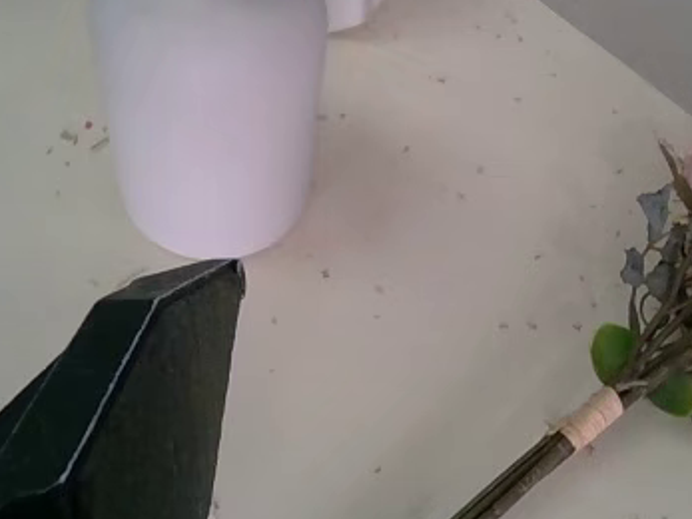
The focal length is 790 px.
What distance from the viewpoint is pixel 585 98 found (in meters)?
0.398

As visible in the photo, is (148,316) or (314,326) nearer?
(148,316)

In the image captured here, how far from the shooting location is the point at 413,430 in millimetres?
291

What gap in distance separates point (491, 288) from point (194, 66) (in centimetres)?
15.7

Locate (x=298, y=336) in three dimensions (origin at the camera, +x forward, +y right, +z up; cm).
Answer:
(30.6, -1.7, -2.9)

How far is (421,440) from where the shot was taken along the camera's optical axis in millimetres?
290

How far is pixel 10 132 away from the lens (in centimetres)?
34.2

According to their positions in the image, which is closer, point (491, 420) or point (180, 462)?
point (180, 462)

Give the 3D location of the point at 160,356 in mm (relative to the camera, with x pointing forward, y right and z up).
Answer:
(77, -17, -9)

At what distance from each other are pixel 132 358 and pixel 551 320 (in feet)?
0.897

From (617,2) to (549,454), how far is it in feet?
0.974

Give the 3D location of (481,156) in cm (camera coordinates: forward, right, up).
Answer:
(36.8, 6.5, 4.9)

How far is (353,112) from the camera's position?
0.371 meters

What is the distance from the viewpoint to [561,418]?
0.982 feet

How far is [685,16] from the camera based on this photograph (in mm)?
449

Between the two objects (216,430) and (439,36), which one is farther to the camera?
(439,36)

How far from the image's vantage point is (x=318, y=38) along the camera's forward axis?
0.255 m

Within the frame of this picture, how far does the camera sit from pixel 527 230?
1.141 feet

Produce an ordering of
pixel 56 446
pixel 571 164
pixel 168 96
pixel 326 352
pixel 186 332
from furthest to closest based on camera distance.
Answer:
pixel 571 164
pixel 326 352
pixel 168 96
pixel 186 332
pixel 56 446

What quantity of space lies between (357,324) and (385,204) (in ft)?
0.199

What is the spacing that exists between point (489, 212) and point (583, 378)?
85 millimetres

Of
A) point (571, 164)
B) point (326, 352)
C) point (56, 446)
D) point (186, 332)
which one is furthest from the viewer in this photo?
point (571, 164)

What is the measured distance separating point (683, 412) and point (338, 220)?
156 millimetres
